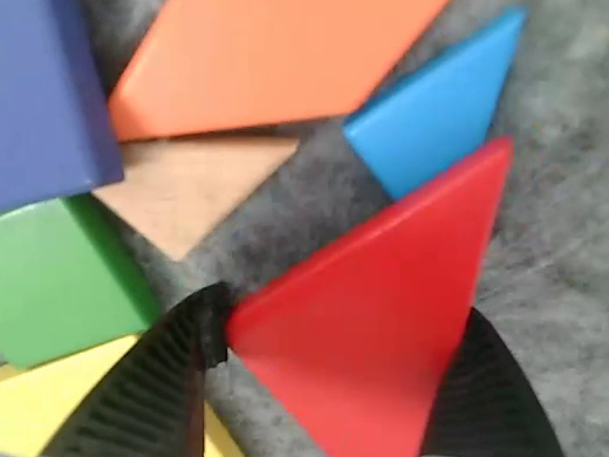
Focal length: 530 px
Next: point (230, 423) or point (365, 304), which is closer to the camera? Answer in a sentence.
The nearer to the camera, of point (230, 423) and point (365, 304), is point (365, 304).
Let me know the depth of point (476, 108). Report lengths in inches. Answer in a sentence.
The depth at point (476, 108) is 3.8 inches.
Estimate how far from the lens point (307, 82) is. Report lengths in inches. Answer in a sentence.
The camera sees point (307, 82) at a depth of 3.7 inches.
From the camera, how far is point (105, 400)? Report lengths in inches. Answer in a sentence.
The distance from the camera to point (105, 400) comes out to 3.5 inches.
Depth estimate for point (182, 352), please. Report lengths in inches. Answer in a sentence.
The camera sees point (182, 352) at a depth of 4.0 inches.
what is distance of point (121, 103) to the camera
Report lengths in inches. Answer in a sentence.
The depth of point (121, 103) is 3.8 inches.
